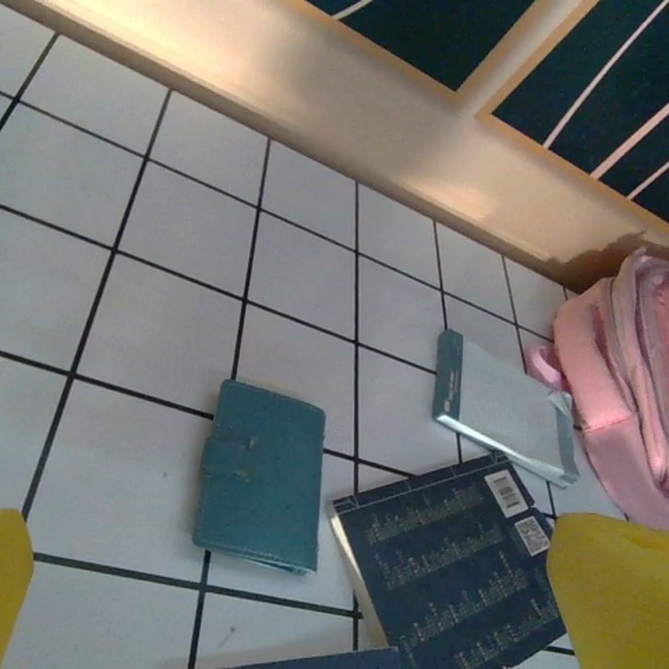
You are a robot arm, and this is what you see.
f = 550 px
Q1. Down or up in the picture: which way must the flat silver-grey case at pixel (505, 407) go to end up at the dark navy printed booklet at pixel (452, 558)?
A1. down

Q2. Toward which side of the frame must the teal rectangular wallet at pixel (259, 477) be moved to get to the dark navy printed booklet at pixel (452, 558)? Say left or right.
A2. right

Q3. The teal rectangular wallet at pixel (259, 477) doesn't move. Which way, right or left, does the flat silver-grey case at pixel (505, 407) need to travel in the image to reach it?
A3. left

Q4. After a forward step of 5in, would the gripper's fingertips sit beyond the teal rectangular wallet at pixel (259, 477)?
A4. no

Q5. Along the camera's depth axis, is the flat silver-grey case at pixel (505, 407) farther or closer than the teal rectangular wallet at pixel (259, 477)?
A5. farther

